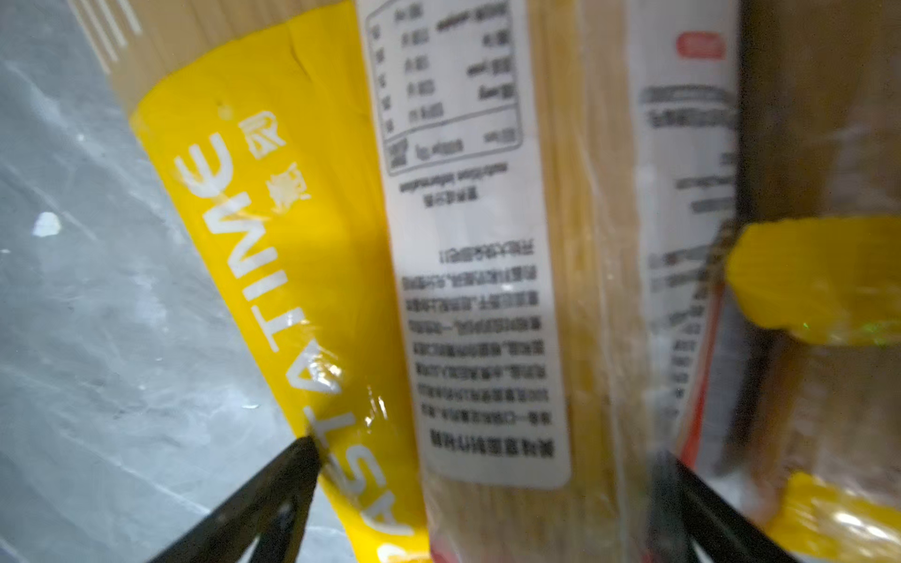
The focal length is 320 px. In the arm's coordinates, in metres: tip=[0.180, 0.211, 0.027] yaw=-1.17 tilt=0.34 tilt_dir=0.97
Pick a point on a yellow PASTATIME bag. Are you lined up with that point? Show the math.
Yellow PASTATIME bag: pixel (251, 127)
Spot straight below the gripper: (468, 451)
Gap right in the image ≈ -0.051 m
Gap up in the image ≈ 0.085 m
Image right, in the arm's axes = (cos(yaw), sin(yaw)) = (cos(-1.17), sin(-1.17)) = (0.390, -0.921)
Image up, in the arm's axes = (-sin(yaw), cos(yaw)) = (0.921, 0.390)
Move = gap right × image right + gap up × image up = -0.051 × (0.390, -0.921) + 0.085 × (0.921, 0.390) = (0.058, 0.080) m
New position = tip + move = (0.180, 0.211) + (0.058, 0.080) = (0.238, 0.291) m
Length of the move = √(0.058² + 0.080²) = 0.099 m
Lined up (within 0.02 m)? 0.099 ≥ 0.02, so no
